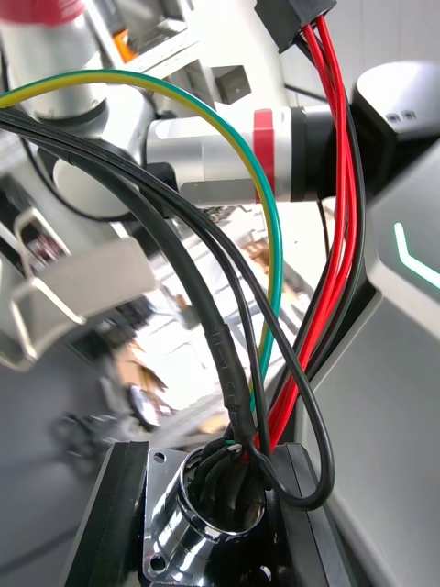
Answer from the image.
At what distance from the camera does the spot at x=178, y=540 appear? (in mm) No need to be exact. 78 mm.
Compared to the spot at x=245, y=459, how much farther from the lens is the spot at x=423, y=446? (in mm) No need to be exact. 61 mm.
Estimate the real-world distance between the spot at x=423, y=446 and the spot at x=178, y=540. (in mm) No need to be exact. 125 mm.
For the spot at x=390, y=386 and the spot at x=188, y=463, how much farther from the camera is the first? (in mm) No need to be exact. 85 mm.
camera to the spot at x=412, y=224 distance pls
(in mm) No need to be exact. 204 mm.
Let me know the depth of the spot at x=92, y=529. (in mm) No need to be exact. 77 mm.
